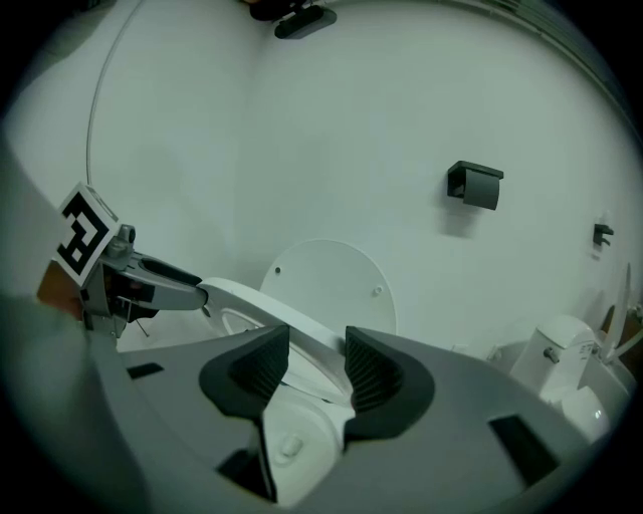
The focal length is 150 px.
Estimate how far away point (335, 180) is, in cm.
56.8
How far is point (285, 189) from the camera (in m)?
0.658
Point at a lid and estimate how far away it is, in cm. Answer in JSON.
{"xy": [325, 279], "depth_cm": 34.5}
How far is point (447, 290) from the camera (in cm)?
48.1
